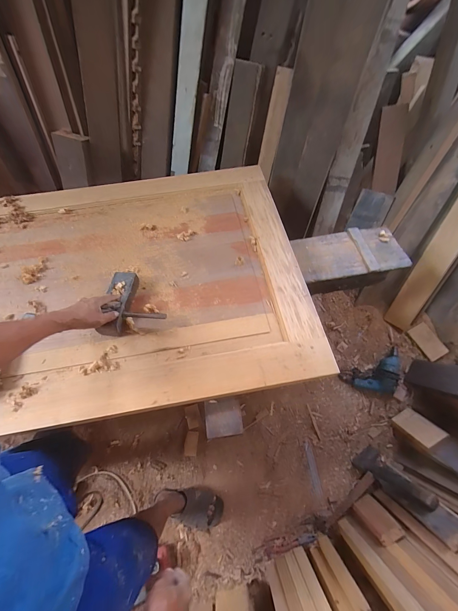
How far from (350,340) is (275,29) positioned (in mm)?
1259

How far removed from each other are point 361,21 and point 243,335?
1.047m

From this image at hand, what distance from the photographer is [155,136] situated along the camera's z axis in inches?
42.31

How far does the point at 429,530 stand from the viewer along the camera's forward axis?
770 millimetres

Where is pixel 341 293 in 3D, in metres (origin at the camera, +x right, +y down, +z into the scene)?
(0.568, -0.059, 1.357)

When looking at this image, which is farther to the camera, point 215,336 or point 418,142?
point 418,142

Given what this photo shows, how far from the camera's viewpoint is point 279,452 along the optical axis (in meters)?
1.148

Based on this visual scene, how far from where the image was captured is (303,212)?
1190 millimetres

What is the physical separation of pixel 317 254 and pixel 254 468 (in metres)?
0.908

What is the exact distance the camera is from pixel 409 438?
1053 mm

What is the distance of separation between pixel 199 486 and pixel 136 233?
3.345 ft

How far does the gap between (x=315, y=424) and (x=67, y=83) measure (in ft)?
5.184

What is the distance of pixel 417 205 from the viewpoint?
1.121 meters

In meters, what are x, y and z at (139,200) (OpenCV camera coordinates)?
(-0.323, -0.379, 0.971)

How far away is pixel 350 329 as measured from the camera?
133.5 centimetres

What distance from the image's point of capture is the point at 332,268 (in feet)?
2.827

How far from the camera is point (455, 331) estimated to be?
1.194 m

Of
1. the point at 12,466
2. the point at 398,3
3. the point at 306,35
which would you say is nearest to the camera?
the point at 12,466

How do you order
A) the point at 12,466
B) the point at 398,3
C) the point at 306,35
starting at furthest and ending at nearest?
the point at 306,35
the point at 398,3
the point at 12,466

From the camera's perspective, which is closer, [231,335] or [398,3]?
[231,335]

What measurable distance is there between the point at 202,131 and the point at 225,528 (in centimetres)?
156.2

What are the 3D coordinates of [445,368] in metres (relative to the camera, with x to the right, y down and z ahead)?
(0.879, 0.255, 1.093)

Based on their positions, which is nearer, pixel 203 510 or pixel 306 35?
pixel 306 35
